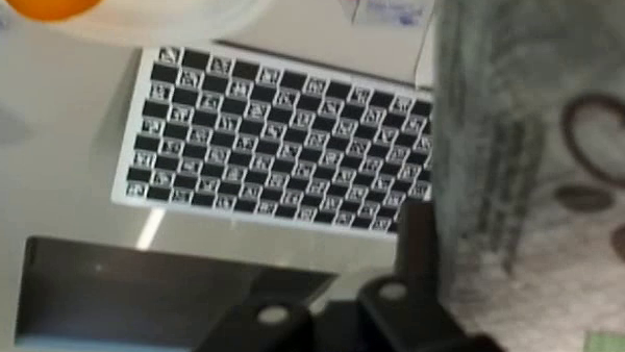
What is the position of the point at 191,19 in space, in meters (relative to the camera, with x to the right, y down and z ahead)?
(-0.093, -0.123, 0.617)

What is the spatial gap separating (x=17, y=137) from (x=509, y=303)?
76.3cm

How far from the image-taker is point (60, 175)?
0.892m

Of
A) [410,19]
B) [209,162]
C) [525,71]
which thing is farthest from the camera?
[209,162]

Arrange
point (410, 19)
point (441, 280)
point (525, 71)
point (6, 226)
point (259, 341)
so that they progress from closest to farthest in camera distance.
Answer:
point (525, 71) < point (259, 341) < point (441, 280) < point (410, 19) < point (6, 226)

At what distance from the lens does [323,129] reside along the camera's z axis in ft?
2.439

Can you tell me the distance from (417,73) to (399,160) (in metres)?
0.123

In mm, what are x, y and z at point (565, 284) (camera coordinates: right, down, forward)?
(40, 17, 118)

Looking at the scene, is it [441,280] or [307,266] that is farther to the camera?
[307,266]

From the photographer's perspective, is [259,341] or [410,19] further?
[410,19]

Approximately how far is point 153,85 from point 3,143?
0.217m

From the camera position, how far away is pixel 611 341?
0.428 ft

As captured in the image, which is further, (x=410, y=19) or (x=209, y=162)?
(x=209, y=162)

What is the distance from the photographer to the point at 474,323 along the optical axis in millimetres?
143

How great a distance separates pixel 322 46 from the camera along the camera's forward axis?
656mm

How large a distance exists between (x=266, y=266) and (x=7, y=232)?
0.331 meters

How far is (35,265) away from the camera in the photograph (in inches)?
45.02

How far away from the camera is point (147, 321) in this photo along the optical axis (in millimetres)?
1374

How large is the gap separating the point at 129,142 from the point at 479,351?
68.4 cm

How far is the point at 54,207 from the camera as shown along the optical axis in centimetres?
96.7

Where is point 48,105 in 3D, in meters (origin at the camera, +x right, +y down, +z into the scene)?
(-0.243, -0.067, 0.762)

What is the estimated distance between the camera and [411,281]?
0.411ft

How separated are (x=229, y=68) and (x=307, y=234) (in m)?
0.375
